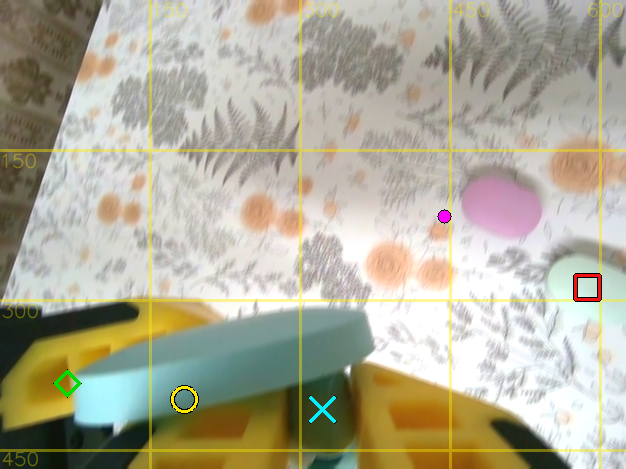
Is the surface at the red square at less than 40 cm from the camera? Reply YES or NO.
YES
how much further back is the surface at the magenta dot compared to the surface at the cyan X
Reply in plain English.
The extra depth of the surface at the magenta dot over the surface at the cyan X is 25.5 cm.
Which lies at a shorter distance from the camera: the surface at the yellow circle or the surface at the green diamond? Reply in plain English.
Looking at the surface at the yellow circle and the surface at the green diamond, what sits nearer the lens is the surface at the yellow circle.
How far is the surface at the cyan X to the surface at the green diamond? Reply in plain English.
Taking depth into account, the surface at the cyan X and the surface at the green diamond are 6.7 cm apart.
